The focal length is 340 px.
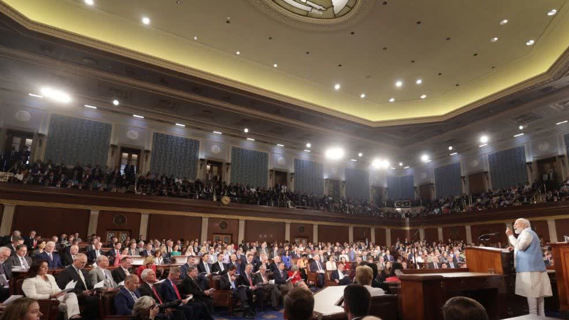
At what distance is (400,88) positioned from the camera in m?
14.7

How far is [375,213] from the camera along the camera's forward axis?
18903mm

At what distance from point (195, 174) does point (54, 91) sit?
6.29 m

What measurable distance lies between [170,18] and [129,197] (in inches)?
251

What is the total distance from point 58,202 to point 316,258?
8656 millimetres

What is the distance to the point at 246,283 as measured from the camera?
22.4 ft

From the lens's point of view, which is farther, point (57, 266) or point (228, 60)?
point (228, 60)

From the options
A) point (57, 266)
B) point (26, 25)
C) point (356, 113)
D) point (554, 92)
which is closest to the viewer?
point (57, 266)

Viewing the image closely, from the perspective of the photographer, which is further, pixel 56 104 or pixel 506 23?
pixel 56 104

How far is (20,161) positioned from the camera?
38.1ft

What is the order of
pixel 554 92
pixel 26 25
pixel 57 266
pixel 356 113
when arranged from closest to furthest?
pixel 57 266, pixel 26 25, pixel 554 92, pixel 356 113

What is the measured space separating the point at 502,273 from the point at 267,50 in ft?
33.3

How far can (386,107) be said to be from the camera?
1632 centimetres

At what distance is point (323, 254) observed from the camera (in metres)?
11.8

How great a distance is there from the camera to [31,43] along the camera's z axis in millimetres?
10107

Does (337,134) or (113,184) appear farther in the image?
(337,134)

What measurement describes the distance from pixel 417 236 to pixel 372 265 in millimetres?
14207

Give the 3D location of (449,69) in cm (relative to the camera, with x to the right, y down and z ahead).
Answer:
(640, -348, 1297)

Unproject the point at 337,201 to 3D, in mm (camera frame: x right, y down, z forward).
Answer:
(2854, 2256, 18149)

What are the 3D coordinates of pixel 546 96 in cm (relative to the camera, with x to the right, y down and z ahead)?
(980, -235, 1246)

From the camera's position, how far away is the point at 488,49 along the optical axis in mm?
11535

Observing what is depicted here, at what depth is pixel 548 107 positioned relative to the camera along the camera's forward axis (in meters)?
13.2

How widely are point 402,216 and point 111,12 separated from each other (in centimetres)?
1675
